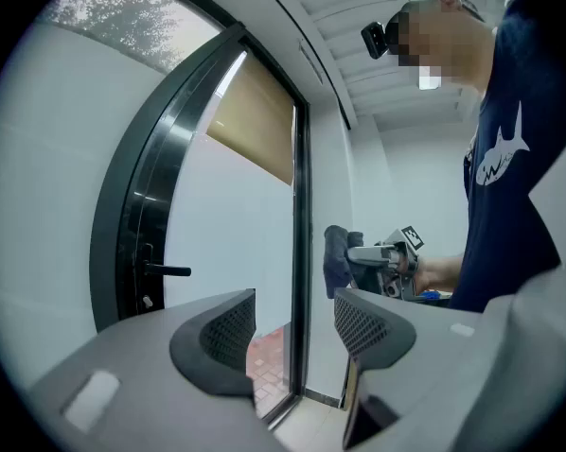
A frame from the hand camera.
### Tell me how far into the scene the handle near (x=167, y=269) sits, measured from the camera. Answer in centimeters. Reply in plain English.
Estimated at 28.4 cm.

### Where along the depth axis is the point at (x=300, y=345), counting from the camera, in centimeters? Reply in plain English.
I'd estimate 81.3 cm.

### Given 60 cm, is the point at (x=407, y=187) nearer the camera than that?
No

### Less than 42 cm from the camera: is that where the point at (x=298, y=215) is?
No

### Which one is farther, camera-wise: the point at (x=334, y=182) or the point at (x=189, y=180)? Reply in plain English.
The point at (x=334, y=182) is farther.

